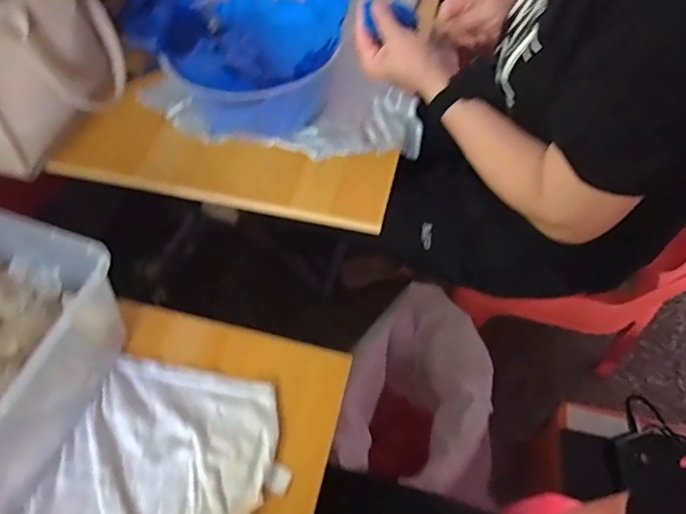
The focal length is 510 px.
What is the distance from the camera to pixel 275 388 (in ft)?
1.740

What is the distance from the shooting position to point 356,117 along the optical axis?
2.223ft

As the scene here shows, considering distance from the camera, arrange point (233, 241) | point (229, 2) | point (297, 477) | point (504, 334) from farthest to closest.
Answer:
point (504, 334) → point (233, 241) → point (229, 2) → point (297, 477)

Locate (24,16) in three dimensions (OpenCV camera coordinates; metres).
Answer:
(-0.338, -0.256, 0.507)

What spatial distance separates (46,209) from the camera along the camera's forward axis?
102.6cm

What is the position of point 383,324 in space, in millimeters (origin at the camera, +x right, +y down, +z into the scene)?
(69, 115, 892)

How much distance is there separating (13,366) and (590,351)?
1055 mm

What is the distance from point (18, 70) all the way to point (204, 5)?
0.253 m

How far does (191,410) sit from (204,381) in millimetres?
31

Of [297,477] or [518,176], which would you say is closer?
[297,477]

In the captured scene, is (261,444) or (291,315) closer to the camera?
(261,444)

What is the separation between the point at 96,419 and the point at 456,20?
2.107 feet

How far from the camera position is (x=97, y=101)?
0.622 meters

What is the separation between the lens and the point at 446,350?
0.868 m

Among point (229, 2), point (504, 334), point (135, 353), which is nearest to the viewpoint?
point (135, 353)

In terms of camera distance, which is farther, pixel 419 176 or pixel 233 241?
pixel 233 241

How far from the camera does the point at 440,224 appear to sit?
70.6 centimetres

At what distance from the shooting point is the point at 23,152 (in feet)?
1.990

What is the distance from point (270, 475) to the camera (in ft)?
1.593

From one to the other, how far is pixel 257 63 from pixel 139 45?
0.883 ft

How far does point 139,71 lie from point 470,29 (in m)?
0.495

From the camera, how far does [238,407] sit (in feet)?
1.700

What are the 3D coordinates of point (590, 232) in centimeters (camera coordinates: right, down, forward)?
(25.2, -2.6, 53.8)
